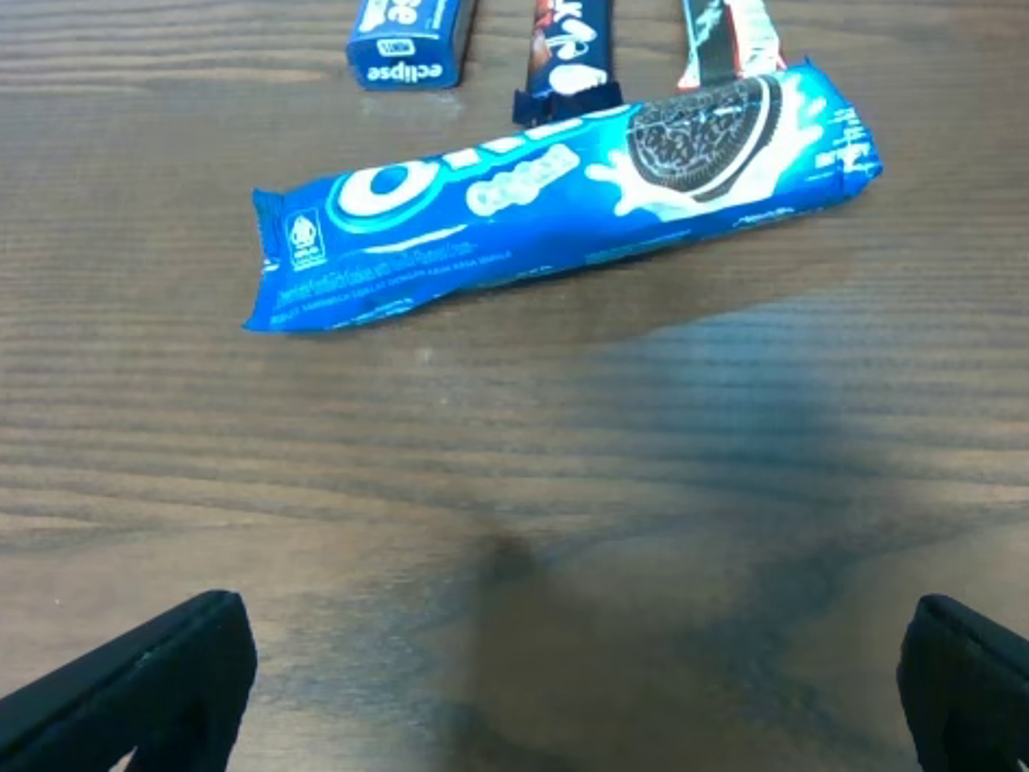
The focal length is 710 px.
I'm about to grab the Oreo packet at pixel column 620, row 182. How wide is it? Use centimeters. Approximately 4.0 cm.
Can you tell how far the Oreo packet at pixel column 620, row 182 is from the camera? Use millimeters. Depth: 193 mm.
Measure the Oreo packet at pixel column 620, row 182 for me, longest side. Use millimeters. I'd guess 170 mm.
